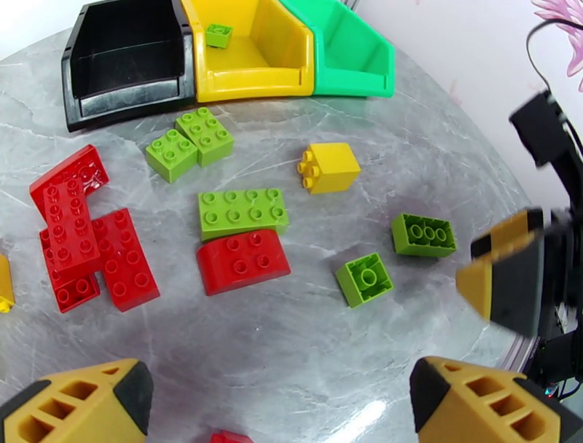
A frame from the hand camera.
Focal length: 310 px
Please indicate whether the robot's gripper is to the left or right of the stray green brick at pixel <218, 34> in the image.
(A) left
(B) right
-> (B)
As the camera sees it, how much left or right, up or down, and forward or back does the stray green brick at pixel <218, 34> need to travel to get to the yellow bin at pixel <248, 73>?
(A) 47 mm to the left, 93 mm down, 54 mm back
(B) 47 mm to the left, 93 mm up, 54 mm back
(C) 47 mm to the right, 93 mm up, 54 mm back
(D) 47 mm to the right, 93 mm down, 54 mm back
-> (D)
